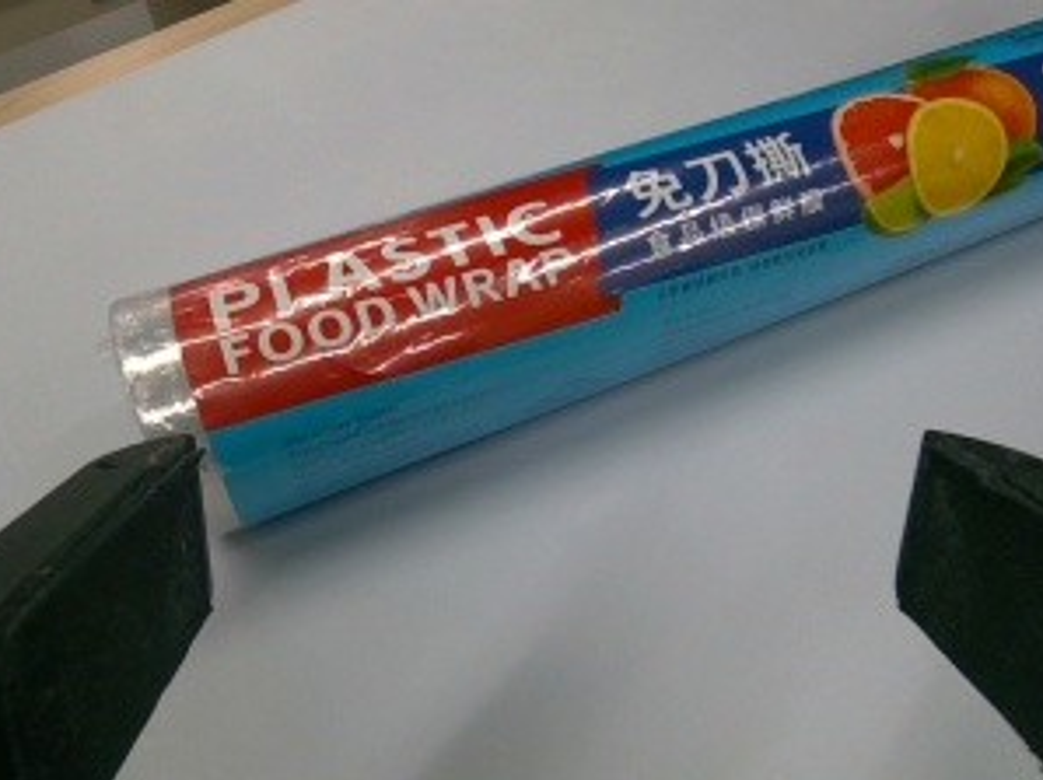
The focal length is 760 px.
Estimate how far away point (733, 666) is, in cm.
16.0
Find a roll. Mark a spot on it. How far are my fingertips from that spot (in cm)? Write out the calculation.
Where the fingertips would meet: at (534, 470), depth ~ 11.4 cm
Roll: at (635, 264), depth ~ 18.1 cm
Forward = object depth - fingertip depth = 18.1 - 11.4 = 6.7 cm
Right of the fingertips ~ 3.0 cm
Down from the fingertips ~ -4.5 cm
Distance = sqrt(forward**2 + right**2 + down**2) = sqrt(6.7**2 + 3.0**2 + (-4.5)**2) = 8.6 cm
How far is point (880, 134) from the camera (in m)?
0.195
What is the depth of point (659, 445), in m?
0.201
